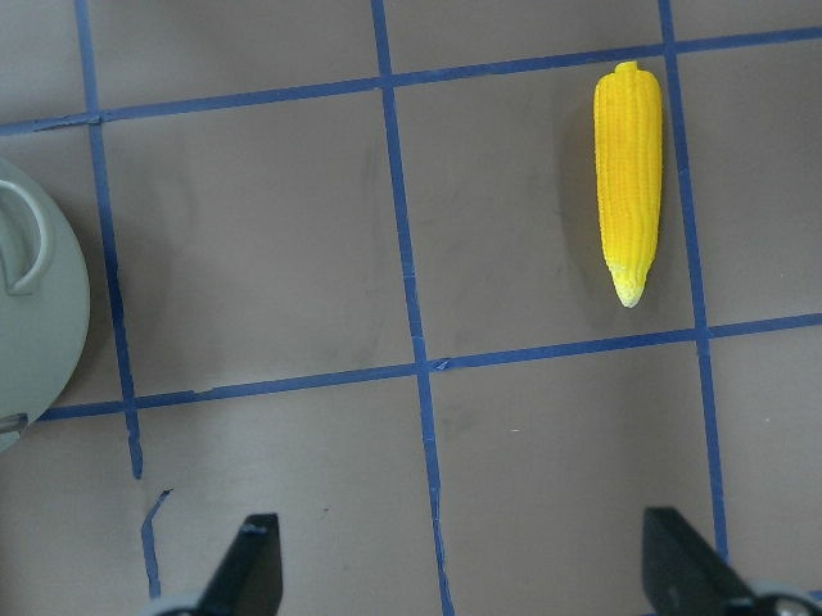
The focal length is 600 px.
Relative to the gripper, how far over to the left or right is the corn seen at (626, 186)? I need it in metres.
Right 0.146 m

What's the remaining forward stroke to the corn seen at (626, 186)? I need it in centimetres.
30.6 cm

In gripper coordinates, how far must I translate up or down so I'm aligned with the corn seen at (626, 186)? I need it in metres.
Up 0.120 m

